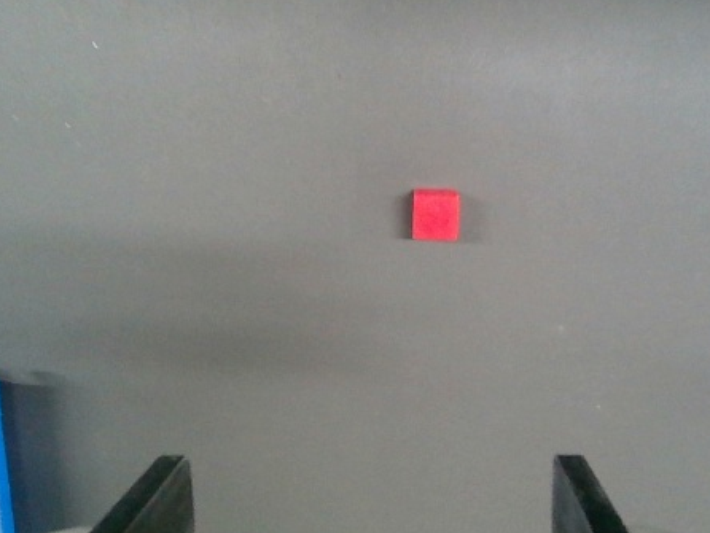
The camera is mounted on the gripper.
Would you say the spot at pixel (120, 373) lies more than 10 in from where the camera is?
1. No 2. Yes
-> 2
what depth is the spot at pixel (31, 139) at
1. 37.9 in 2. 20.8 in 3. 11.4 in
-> 2
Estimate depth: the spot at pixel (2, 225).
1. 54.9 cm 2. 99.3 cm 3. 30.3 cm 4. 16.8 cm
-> 1
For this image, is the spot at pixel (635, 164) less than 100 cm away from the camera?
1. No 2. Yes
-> 2
